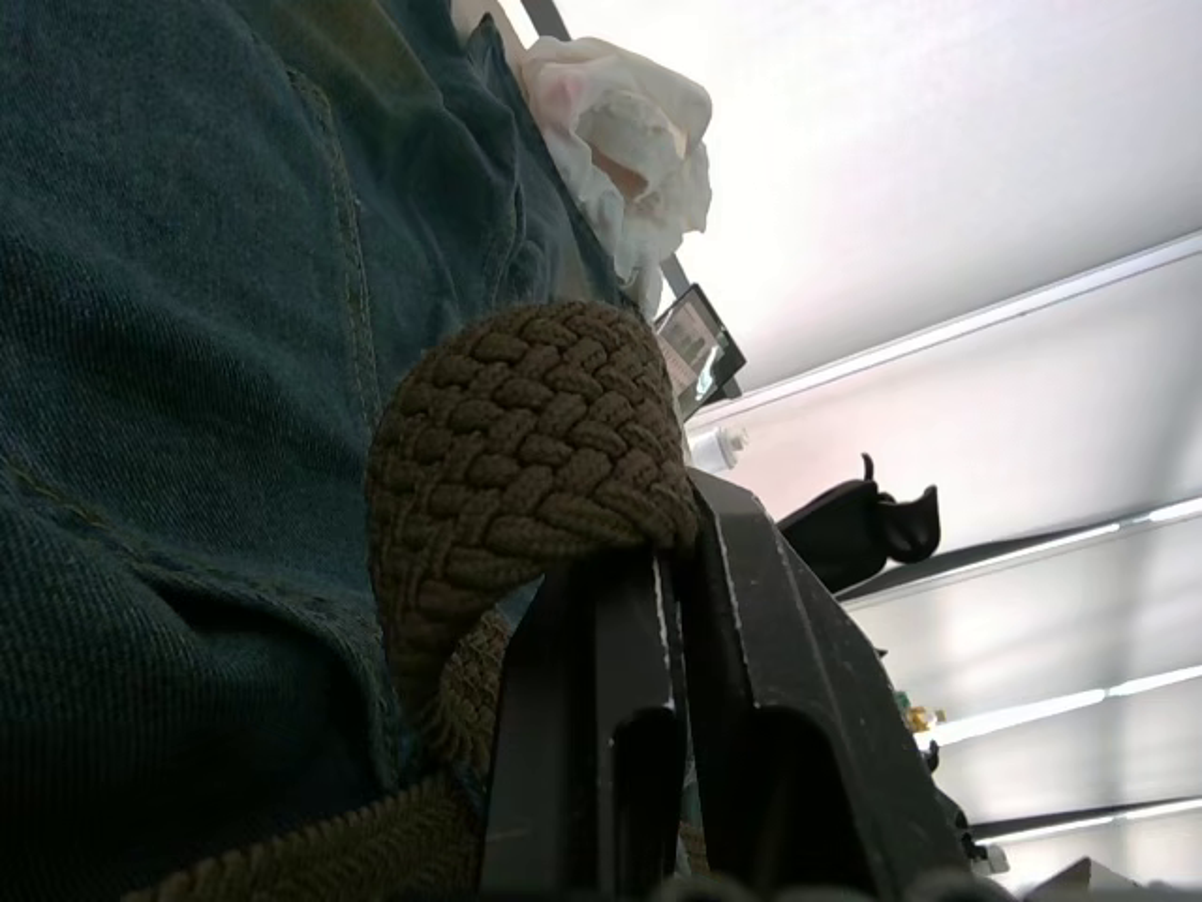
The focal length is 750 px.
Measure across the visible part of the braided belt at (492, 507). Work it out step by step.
Real size ~ 4.5 cm
Edges: (378, 610), (660, 356)
Apparent size = sqrt((660 - 378)**2 + (610 - 356)**2) = 380 px
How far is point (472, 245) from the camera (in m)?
0.306
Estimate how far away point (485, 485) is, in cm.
7.4
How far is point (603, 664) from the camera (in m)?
0.063
